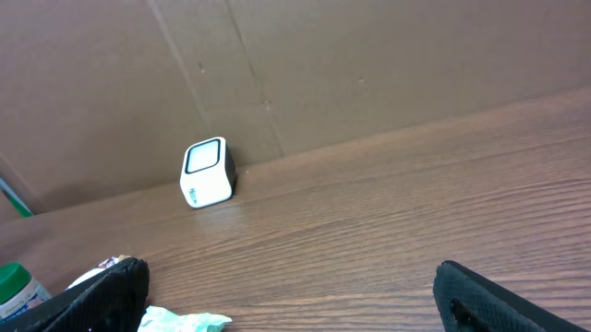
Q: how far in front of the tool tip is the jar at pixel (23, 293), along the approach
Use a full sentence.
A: The remaining forward travel before the fingers are even with the jar at pixel (23, 293) is 18.4 cm.
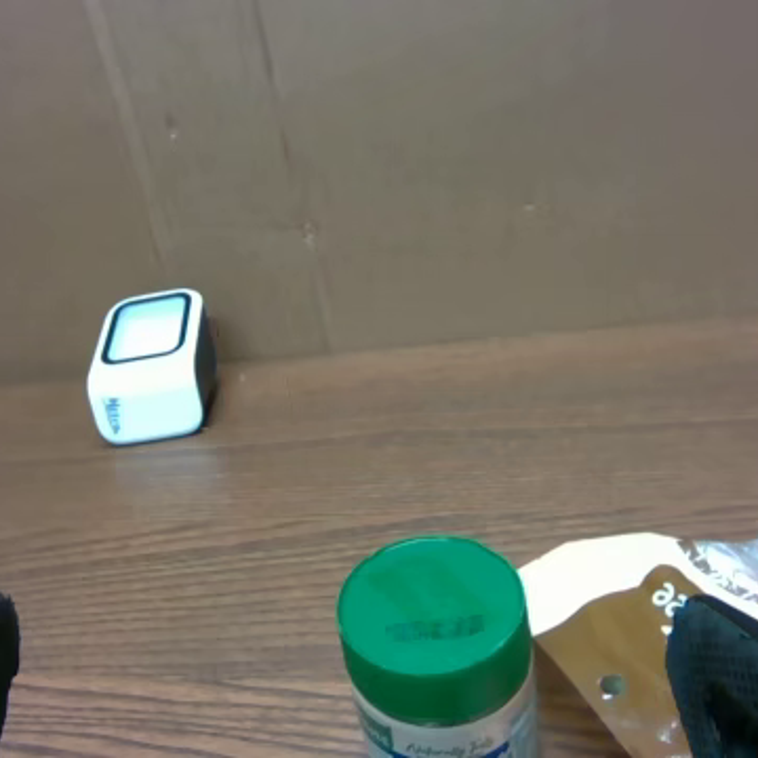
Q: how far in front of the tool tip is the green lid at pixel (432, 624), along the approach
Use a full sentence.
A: The remaining forward travel before the fingers are even with the green lid at pixel (432, 624) is 9.8 cm.
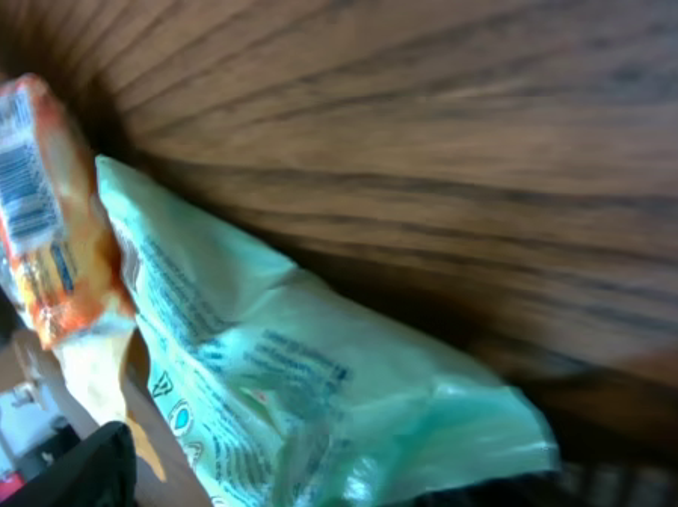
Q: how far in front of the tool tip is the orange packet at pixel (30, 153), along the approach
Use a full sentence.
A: The remaining forward travel before the fingers are even with the orange packet at pixel (30, 153) is 6.1 cm.
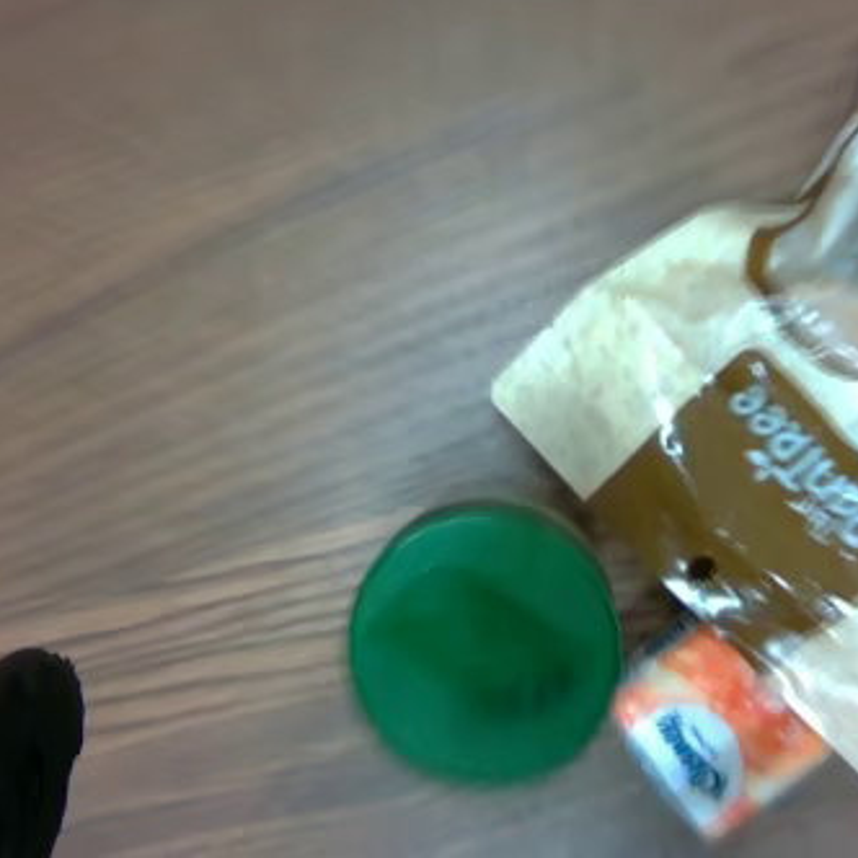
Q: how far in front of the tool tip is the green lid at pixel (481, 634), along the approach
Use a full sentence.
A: The remaining forward travel before the fingers are even with the green lid at pixel (481, 634) is 8.3 cm.
